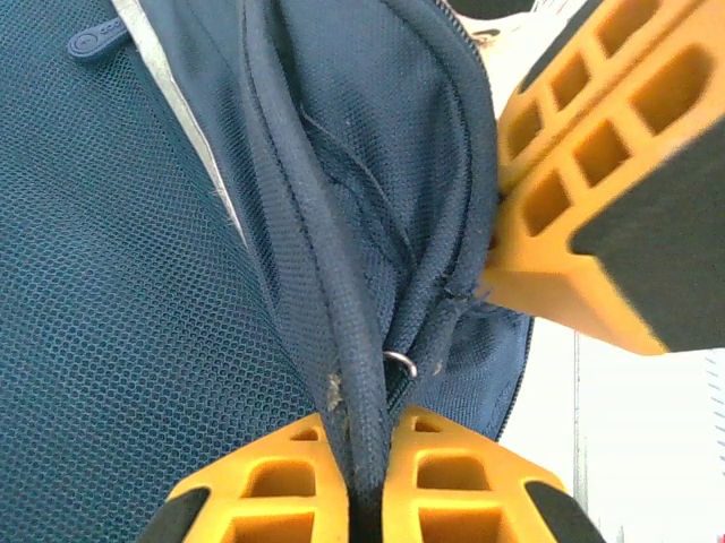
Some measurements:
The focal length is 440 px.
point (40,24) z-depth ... 6.7 inches
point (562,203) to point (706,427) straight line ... 13.7 inches
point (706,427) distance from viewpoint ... 12.6 inches
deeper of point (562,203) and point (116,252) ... point (116,252)
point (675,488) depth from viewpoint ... 11.3 inches
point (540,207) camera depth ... 3.2 inches
